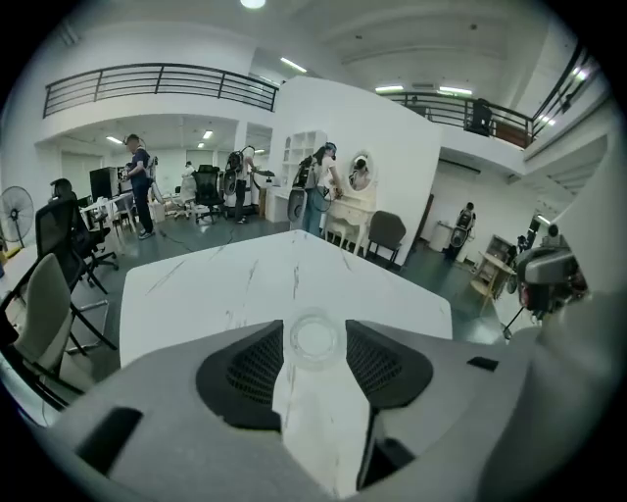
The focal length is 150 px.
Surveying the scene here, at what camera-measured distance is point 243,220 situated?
2.891 metres

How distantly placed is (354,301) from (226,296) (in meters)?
0.300

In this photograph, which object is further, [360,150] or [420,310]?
[360,150]

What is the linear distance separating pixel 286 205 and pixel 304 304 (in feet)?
9.821

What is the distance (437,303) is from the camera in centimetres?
36.6

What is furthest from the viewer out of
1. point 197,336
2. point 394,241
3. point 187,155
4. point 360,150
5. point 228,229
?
point 187,155

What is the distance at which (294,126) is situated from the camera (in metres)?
2.788

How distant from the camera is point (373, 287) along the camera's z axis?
412 millimetres

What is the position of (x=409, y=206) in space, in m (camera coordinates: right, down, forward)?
(1.345, -0.591, 1.804)

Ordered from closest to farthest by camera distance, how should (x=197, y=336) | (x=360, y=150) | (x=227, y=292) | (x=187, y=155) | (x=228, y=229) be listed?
(x=197, y=336), (x=227, y=292), (x=360, y=150), (x=228, y=229), (x=187, y=155)

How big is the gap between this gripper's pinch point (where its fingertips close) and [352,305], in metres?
0.258

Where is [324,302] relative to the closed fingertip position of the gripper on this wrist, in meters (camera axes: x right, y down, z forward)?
(0.019, 0.072, 0.224)

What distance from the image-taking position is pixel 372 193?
81.77 inches

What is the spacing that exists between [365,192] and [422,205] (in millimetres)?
847

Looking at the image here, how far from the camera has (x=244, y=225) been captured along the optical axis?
2.783m

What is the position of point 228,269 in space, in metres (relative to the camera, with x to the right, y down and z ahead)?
(-0.234, 0.056, 0.377)

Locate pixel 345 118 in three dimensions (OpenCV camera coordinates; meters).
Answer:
(0.547, -2.222, 2.002)

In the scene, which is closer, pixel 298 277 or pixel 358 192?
pixel 298 277

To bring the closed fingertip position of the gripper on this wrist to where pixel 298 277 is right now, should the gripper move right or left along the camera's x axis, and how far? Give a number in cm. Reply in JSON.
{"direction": "left", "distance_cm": 4.9}

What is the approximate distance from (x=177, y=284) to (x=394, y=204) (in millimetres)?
2355

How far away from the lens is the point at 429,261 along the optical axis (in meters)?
2.671

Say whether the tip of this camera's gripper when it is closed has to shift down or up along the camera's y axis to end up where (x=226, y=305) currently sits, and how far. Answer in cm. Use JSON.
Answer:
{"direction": "down", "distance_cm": 6.5}

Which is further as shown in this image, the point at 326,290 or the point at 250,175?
the point at 250,175

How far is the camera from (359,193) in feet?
7.244

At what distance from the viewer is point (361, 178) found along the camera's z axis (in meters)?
2.161

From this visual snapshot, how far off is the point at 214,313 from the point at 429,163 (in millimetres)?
2436

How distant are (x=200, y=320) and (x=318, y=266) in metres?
0.350
